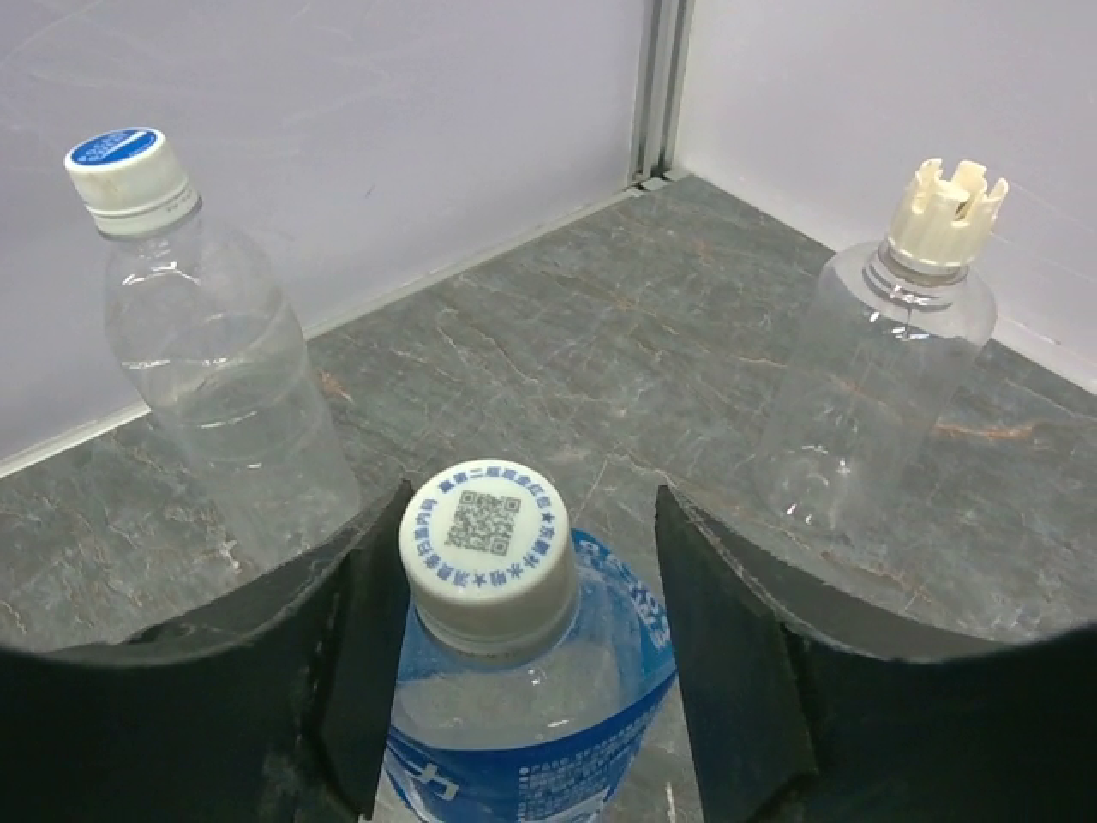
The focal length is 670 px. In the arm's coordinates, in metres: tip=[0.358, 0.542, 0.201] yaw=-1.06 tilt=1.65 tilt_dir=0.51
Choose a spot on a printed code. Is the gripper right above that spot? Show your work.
Printed code: at (482, 527)
Going straight down, the gripper lands at: (533, 771)
Offset right in the image ≈ -0.009 m
Offset up in the image ≈ -0.025 m, ignoring height (the point only appears above the landing spot because of the viewpoint)
Image right, in the arm's axes = (cos(yaw), sin(yaw)) = (cos(-1.06), sin(-1.06)) = (0.489, -0.872)
Image up, in the arm's axes = (-sin(yaw), cos(yaw)) = (0.872, 0.489)
Move = offset right × image right + offset up × image up = -0.009 × (0.489, -0.872) + (-0.025) × (0.872, 0.489) = (-0.026, -0.004) m
Goal = tip + move = (0.358, 0.542) + (-0.026, -0.004) = (0.332, 0.538) m
Length of the move = √((-0.026)² + (-0.004)²) = 0.026 m
Lined up (within 0.02 m)? 0.026 ≥ 0.02, so no
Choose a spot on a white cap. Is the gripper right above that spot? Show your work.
White cap: at (127, 175)
Going straight down, the gripper lands at: (533, 771)
Offset right in the image ≈ -0.122 m
Offset up in the image ≈ 0.099 m
Image right, in the arm's axes = (cos(yaw), sin(yaw)) = (cos(-1.06), sin(-1.06)) = (0.489, -0.872)
Image up, in the arm's axes = (-sin(yaw), cos(yaw)) = (0.872, 0.489)
Move = offset right × image right + offset up × image up = -0.122 × (0.489, -0.872) + 0.099 × (0.872, 0.489) = (0.027, 0.155) m
Goal = tip + move = (0.358, 0.542) + (0.027, 0.155) = (0.385, 0.697) m
Length of the move = √(0.027² + 0.155²) = 0.157 m
Lined up (within 0.02 m)? 0.157 ≥ 0.02, so no
